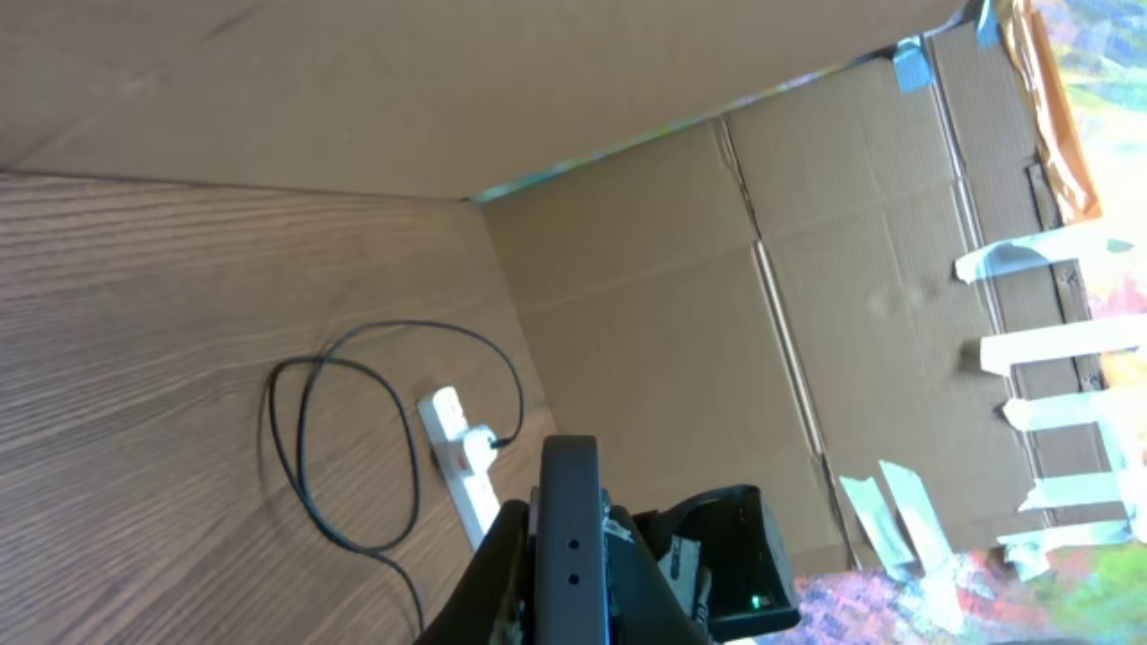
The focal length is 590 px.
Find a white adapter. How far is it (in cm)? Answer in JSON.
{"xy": [463, 450], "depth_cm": 67.2}
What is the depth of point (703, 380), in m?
1.009
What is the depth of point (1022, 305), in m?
0.874
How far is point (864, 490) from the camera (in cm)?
97.4
